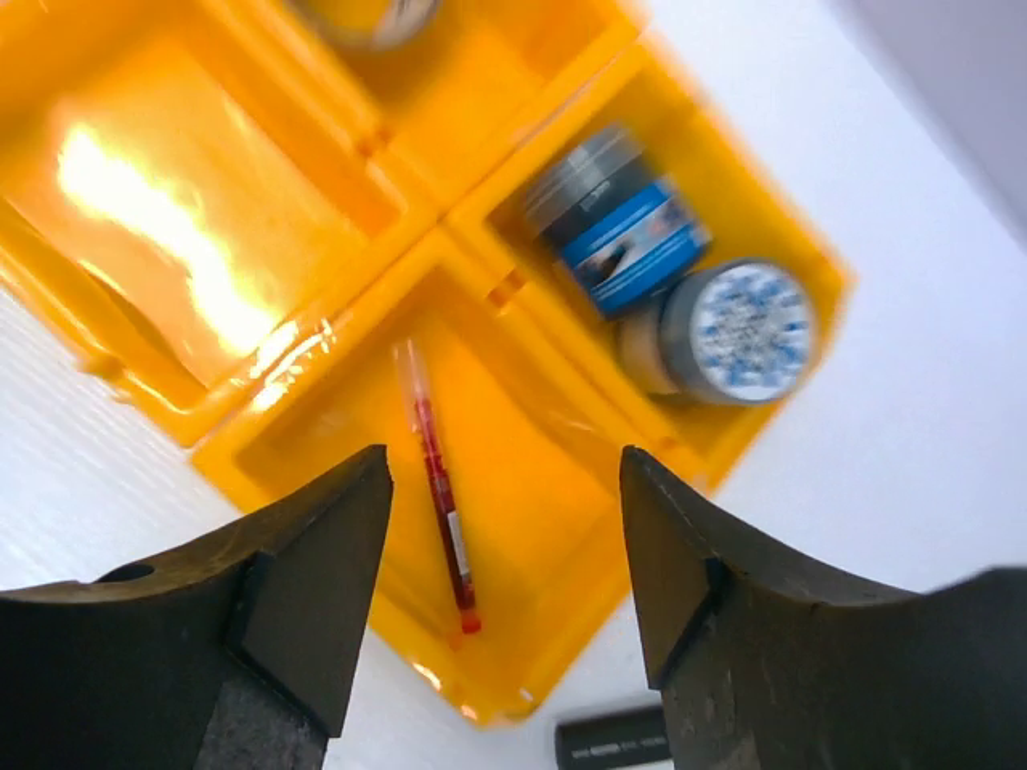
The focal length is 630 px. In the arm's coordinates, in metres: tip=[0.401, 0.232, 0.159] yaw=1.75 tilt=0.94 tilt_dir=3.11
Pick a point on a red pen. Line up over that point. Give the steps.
Red pen: pixel (437, 488)
Spot straight below the gripper: (428, 434)
Gap right in the picture ≈ 0.004 m
Gap up in the picture ≈ -0.025 m
Picture right, in the arm's axes = (cos(yaw), sin(yaw)) = (cos(1.75), sin(1.75)) = (-0.178, 0.984)
Picture up, in the arm's axes = (-sin(yaw), cos(yaw)) = (-0.984, -0.178)
Move = gap right × picture right + gap up × picture up = 0.004 × (-0.178, 0.984) + (-0.025) × (-0.984, -0.178) = (0.024, 0.008) m
Target = tip + move = (0.401, 0.232) + (0.024, 0.008) = (0.425, 0.240) m
Length of the move = √(0.024² + 0.008²) = 0.025 m
Lined up to begin with (within 0.02 m)? 0.025 ≥ 0.02, so no
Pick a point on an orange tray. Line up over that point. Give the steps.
Orange tray: pixel (145, 385)
Spot straight below the gripper: (428, 434)
Gap right in the picture ≈ -0.098 m
Gap up in the picture ≈ 0.019 m
Picture right, in the arm's axes = (cos(yaw), sin(yaw)) = (cos(1.75), sin(1.75)) = (-0.178, 0.984)
Picture up, in the arm's axes = (-sin(yaw), cos(yaw)) = (-0.984, -0.178)
Move = gap right × picture right + gap up × picture up = -0.098 × (-0.178, 0.984) + 0.019 × (-0.984, -0.178) = (-0.001, -0.100) m
Target = tip + move = (0.401, 0.232) + (-0.001, -0.100) = (0.400, 0.132) m
Length of the move = √((-0.001)² + (-0.100)²) = 0.100 m
Lined up to begin with (within 0.02 m)? 0.100 ≥ 0.02, so no
